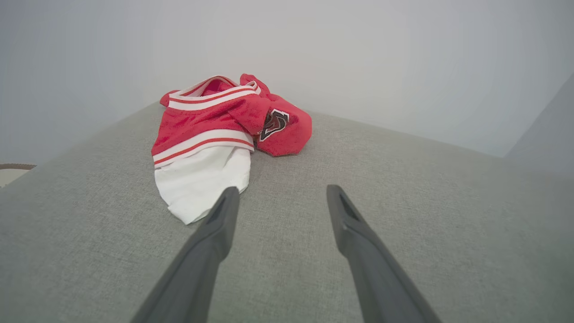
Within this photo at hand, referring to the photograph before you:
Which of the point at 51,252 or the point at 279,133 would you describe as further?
the point at 279,133

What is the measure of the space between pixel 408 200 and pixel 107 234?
315 millimetres

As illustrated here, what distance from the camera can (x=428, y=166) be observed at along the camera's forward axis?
1.087 feet

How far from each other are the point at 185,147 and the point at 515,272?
366 mm

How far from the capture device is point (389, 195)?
0.867 ft

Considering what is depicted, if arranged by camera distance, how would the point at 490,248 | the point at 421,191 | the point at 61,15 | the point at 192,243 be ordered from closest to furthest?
the point at 192,243 → the point at 490,248 → the point at 421,191 → the point at 61,15

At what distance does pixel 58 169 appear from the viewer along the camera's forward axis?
0.249 metres

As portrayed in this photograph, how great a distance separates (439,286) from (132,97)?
880 mm

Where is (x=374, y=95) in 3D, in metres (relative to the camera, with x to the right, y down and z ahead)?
(0.252, -0.219, 0.628)

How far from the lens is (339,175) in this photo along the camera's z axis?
282 mm

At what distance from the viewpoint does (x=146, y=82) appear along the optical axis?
699 millimetres

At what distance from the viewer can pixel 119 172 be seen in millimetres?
247

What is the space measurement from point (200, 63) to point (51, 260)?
2.103 feet

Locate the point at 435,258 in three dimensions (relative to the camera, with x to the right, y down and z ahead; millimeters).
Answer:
(145, 85, 209)

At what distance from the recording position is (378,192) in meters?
0.267

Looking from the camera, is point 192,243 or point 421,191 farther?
point 421,191

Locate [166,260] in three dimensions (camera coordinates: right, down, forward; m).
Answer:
(-0.100, 0.074, 0.179)

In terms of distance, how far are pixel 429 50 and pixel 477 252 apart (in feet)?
1.751

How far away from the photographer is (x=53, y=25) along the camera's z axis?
0.554 metres

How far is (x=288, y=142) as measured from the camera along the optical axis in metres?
0.286

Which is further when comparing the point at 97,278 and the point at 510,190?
the point at 510,190

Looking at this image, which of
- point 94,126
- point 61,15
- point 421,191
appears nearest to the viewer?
point 421,191

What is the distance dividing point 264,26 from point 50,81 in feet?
2.186
